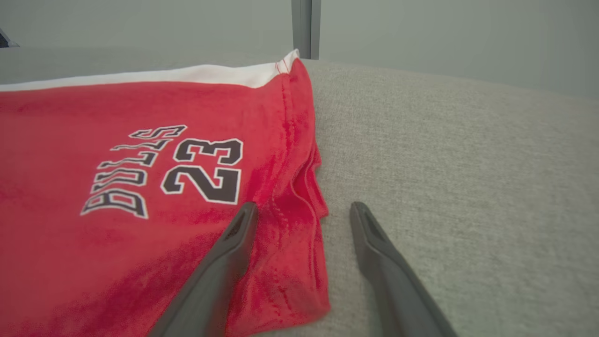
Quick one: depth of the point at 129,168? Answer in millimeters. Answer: About 99 mm from the camera.
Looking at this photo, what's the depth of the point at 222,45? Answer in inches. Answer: About 21.4 in from the camera.
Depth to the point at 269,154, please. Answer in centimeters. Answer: Roughly 11.0 cm.
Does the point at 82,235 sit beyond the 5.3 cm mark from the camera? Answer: Yes.
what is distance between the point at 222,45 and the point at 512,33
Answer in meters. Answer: Approximately 0.571 m.
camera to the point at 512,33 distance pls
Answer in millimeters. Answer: Approximately 363 mm.
